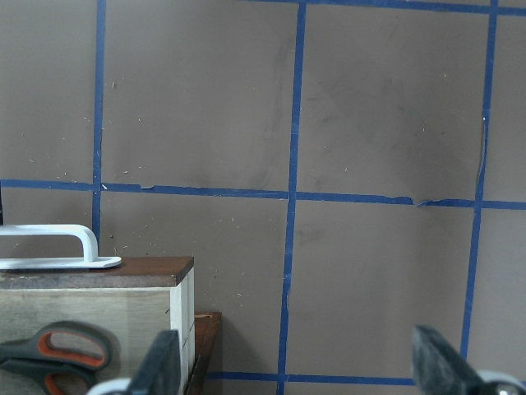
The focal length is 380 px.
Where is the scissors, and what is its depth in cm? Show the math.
Position in the image: (35, 358)
Edges: (10, 371), (110, 344)
Size in pixels = √((110 − 10)² + (371 − 344)²) = 104 px
True size ≈ 8.5 cm
Distance = focal length × true size ÷ size in pixels = 380 × 8.5 ÷ 104 = 31.1 cm
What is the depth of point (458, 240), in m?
0.488
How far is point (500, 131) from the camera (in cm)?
47.7
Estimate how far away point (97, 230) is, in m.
0.479
